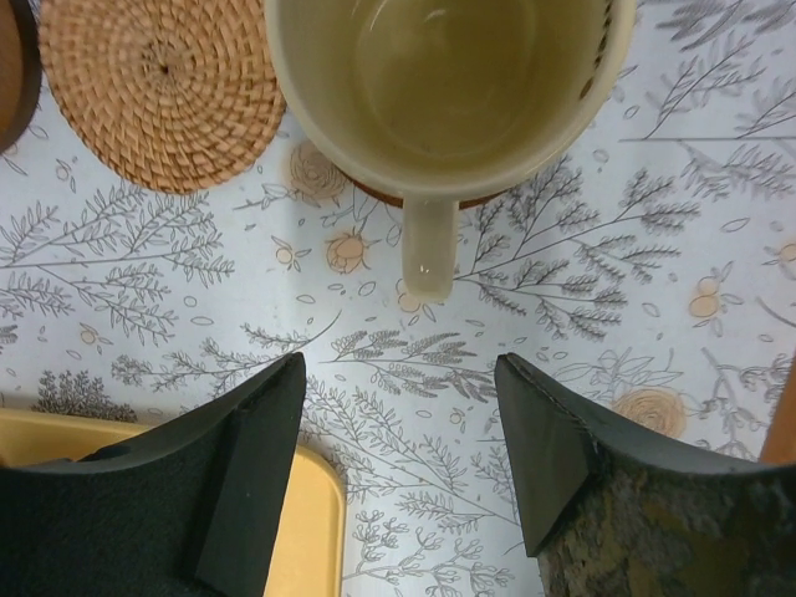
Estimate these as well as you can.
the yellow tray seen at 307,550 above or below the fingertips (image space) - below
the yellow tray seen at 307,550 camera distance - 283 millimetres
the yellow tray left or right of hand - left
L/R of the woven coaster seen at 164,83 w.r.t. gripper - left
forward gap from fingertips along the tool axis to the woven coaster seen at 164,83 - 122 millimetres
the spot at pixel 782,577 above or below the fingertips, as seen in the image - below
